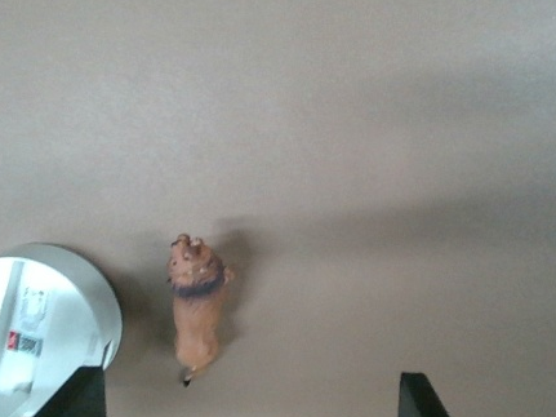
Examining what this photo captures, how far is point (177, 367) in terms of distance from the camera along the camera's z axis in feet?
1.236

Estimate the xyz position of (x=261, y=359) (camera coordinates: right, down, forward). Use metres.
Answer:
(-0.012, 0.112, 0.371)

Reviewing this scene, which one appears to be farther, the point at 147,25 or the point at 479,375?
the point at 479,375

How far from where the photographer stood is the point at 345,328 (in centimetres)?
36.2

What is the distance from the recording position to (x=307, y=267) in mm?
355

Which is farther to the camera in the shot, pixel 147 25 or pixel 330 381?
pixel 330 381

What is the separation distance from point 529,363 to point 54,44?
15.79 inches

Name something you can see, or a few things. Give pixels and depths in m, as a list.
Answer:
- small label (22, 319): 0.343 m
- lion statue (198, 311): 0.303 m

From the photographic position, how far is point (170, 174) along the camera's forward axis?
13.77 inches

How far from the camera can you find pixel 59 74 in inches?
13.46

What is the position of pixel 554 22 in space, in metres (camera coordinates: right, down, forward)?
(0.176, -0.118, 0.314)

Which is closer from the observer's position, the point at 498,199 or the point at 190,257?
the point at 190,257

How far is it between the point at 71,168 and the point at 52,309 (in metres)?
0.098

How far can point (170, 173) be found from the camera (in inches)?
13.76

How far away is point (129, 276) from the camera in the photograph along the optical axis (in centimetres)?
36.6

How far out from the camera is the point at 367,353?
36.4 centimetres

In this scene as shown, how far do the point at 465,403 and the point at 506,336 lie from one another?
0.059 meters

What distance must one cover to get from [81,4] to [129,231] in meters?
0.156
